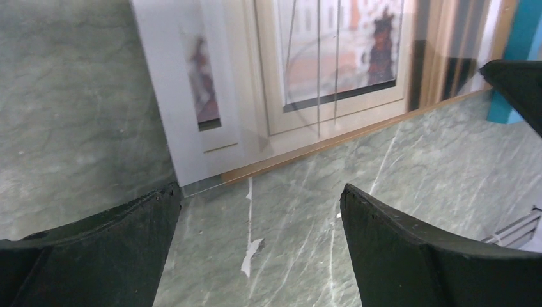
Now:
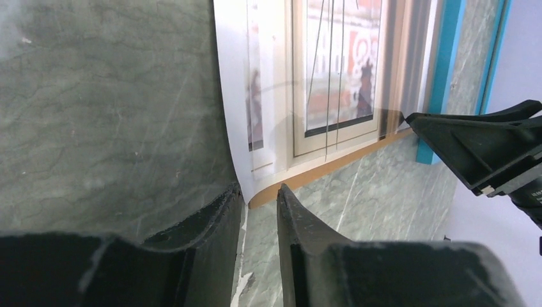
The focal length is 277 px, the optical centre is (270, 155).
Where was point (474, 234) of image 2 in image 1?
out of view
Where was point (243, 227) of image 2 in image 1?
[246, 196]
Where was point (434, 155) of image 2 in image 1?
[513, 113]
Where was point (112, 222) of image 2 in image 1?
[109, 192]
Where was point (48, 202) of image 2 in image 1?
[48, 177]
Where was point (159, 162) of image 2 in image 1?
[146, 137]
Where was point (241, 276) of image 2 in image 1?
[251, 241]
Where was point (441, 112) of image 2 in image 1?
[528, 58]
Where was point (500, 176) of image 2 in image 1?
out of view
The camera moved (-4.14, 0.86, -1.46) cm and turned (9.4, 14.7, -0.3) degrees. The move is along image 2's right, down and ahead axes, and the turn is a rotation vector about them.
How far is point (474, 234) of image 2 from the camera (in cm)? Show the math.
In image 1: out of view, so can't triangulate
Depth by eye ≈ 62.3 cm
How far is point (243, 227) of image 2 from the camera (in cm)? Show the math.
In image 1: (246, 196)
Lens distortion: small
Without the rotation = (246, 196) rotated by (-9.4, -14.7, 0.3) degrees = (168, 248)
Shift in x = 168 - 243 = -75 px
Pixels from centre = 168 - 270 = -102 px
Depth = (focal length · move right - pixels from centre · move ahead) / shift = (277 · (-4.14) - (-102) · (-1.46)) / (-75) = (-1146.78 - 148.92) / (-75) = -1295.7 / (-75) = 17.3 cm
